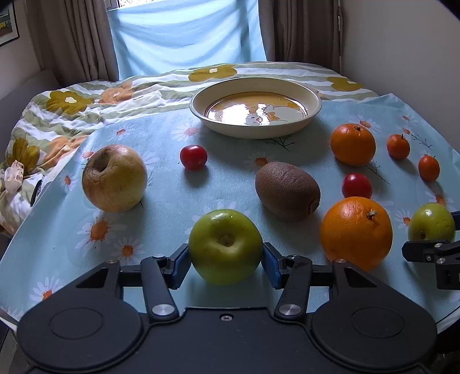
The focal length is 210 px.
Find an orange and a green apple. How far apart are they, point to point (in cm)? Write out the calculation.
Orange: pixel (356, 231), depth ≈ 12.2 cm
Green apple: pixel (226, 246), depth ≈ 12.4 cm
Gap in the image plane ≈ 8.7 cm
Depth gap = 12.4 - 12.2 = 0.2 cm
Total distance = sqrt(gap in the image plane^2 + depth gap^2) = sqrt(8.7^2 + 0.2^2) = 8.7 cm
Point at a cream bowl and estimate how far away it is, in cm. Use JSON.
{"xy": [262, 127], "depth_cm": 23.1}
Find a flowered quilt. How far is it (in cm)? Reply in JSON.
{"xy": [58, 120], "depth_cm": 80.6}
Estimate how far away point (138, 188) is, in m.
0.197
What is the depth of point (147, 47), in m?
1.213
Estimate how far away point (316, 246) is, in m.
0.166
